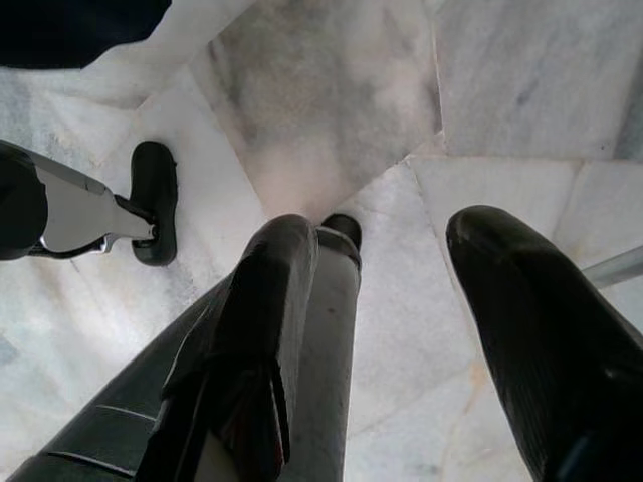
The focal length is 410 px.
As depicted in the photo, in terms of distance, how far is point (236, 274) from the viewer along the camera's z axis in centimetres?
7.6

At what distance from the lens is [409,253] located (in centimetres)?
61.6

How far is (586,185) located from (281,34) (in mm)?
486

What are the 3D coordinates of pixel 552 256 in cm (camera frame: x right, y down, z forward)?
(4.1, 0.4, 7.2)

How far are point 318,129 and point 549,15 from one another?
345mm

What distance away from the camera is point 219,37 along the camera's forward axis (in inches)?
23.76

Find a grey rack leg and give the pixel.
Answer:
(337, 292)

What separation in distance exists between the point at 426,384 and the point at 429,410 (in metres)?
0.046

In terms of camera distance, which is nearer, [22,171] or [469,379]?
[22,171]

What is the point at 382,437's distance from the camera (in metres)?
0.674

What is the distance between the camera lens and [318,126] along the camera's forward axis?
23.83 inches

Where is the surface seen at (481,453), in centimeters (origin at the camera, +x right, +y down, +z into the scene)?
(26.4, 35.6, 66.0)

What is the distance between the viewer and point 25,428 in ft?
2.482

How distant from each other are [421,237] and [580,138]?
0.845ft

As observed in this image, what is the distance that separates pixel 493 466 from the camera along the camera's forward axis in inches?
26.06

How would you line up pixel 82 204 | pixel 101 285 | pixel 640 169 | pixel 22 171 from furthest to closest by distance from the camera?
pixel 101 285 → pixel 640 169 → pixel 82 204 → pixel 22 171

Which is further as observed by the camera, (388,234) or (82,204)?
(388,234)

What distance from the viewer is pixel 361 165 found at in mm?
605
